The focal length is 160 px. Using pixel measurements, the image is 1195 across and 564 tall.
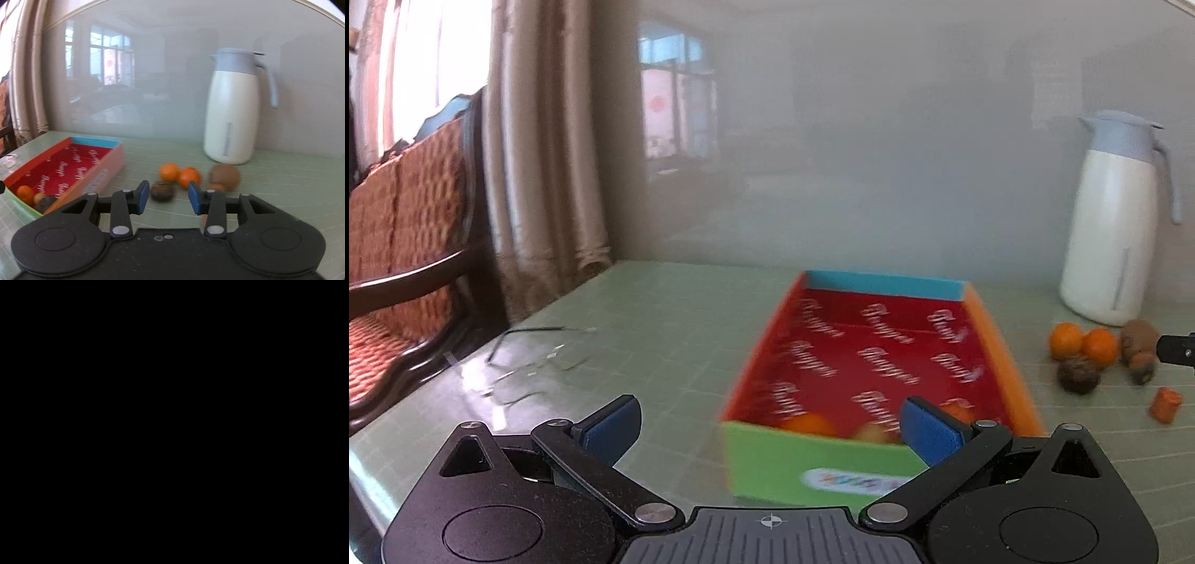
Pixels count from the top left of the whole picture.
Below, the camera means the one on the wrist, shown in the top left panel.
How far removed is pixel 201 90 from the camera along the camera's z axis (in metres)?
0.439

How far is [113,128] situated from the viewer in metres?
0.566

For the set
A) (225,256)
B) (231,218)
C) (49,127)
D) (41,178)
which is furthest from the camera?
(49,127)

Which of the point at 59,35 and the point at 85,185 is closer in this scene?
the point at 85,185

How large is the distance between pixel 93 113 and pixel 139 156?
1.025 feet

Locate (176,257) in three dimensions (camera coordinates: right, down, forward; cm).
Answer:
(0.2, 3.6, 4.4)

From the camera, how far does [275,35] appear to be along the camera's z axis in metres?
0.305

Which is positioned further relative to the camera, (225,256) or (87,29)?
(87,29)

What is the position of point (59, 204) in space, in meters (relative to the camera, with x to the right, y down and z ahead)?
(-0.141, 0.074, 0.163)

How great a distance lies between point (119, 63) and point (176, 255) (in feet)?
1.811

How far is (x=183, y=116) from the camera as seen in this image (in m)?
0.482

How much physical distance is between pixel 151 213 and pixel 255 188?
203 millimetres

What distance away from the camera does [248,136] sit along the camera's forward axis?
0.331 meters

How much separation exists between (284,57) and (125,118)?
21.97 inches

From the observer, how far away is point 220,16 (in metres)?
0.334

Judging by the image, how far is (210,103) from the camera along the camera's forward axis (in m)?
0.357

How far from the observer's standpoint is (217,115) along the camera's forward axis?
341mm

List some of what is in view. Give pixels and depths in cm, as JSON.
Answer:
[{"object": "pale fruit", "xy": [39, 197], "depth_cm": 20.1}, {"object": "dark wrinkled fruit", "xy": [162, 191], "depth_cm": 25.3}, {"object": "brown kiwi", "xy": [225, 174], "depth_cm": 26.4}, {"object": "white thermos jug", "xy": [234, 108], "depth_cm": 31.3}]
